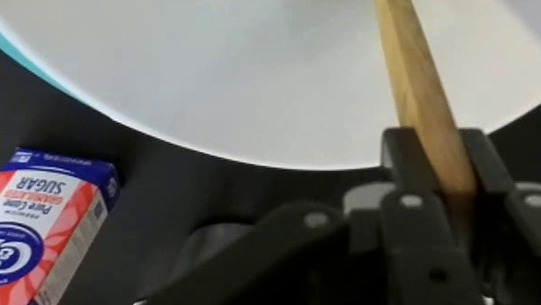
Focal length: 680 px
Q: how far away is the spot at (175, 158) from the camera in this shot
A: ~60.9 centimetres.
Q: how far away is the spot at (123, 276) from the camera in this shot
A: ~77.3 centimetres.
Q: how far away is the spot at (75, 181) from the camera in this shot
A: ~60.8 centimetres.
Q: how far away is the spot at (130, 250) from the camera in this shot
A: ~73.4 centimetres.
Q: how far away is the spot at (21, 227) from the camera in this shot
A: ~57.1 centimetres.
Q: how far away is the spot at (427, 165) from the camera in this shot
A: ~14.5 centimetres.
